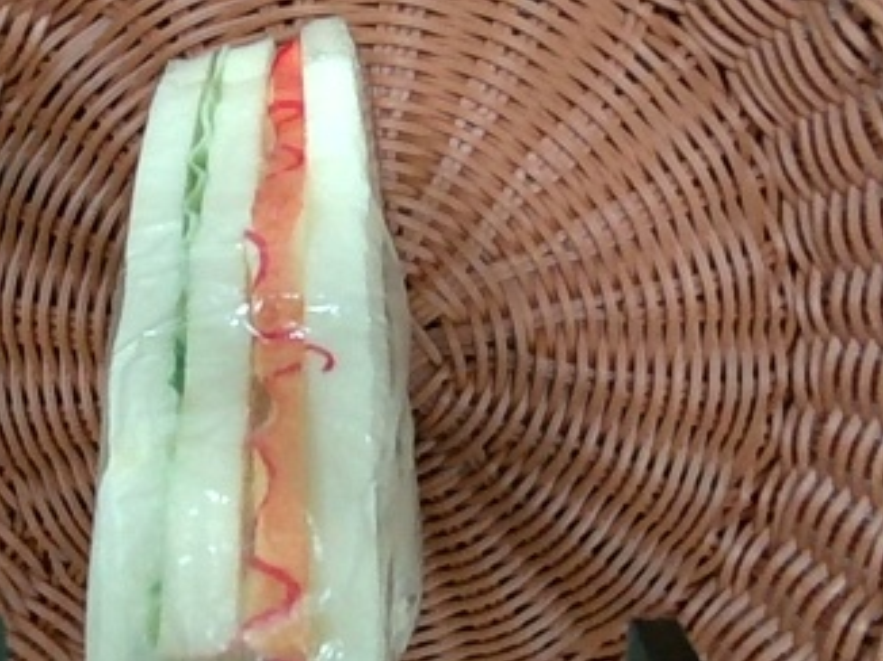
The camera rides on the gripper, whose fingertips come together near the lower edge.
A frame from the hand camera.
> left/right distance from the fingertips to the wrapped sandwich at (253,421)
1.4 cm left
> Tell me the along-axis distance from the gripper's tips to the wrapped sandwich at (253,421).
~2.3 cm
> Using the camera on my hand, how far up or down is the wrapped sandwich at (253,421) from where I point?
2.8 cm up
